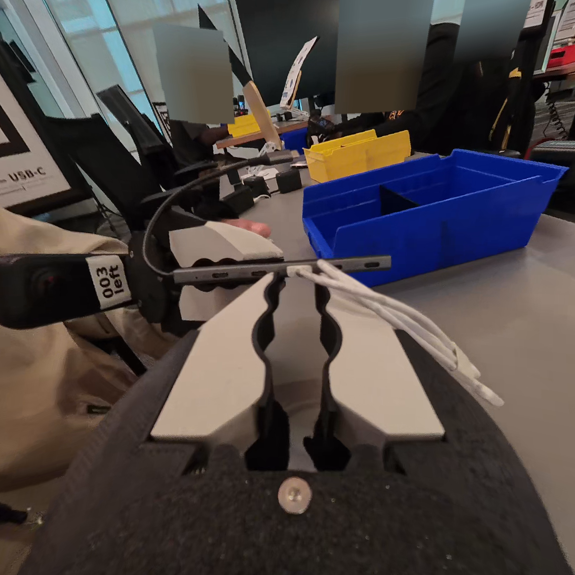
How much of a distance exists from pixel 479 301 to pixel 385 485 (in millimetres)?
337

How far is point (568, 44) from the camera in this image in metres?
2.307

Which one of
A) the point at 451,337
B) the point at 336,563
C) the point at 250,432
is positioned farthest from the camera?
the point at 451,337

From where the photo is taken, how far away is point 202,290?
0.189 meters

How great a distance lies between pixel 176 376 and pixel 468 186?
1.835 ft

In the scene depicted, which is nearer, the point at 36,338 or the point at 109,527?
the point at 109,527

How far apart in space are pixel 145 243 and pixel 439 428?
21.3cm

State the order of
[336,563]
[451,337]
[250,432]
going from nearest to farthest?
[336,563] → [250,432] → [451,337]

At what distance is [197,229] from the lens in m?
0.185

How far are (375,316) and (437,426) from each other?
4.4cm

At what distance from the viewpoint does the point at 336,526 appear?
43 mm

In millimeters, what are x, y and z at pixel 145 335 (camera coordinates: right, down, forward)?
(-169, 59, 337)

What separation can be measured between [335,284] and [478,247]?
1.156ft

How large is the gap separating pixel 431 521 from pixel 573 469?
220 mm

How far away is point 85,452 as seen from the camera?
0.060 metres

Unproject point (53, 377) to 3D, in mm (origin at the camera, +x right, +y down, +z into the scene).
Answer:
(-221, 86, 269)

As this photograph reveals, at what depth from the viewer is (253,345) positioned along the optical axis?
0.088m

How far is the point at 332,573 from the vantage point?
0.038 m

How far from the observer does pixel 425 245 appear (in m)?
0.349

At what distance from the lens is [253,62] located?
10.551 ft

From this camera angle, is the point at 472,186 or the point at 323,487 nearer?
the point at 323,487

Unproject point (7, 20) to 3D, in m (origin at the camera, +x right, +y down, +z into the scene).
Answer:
(-3.200, -3.044, 3.546)
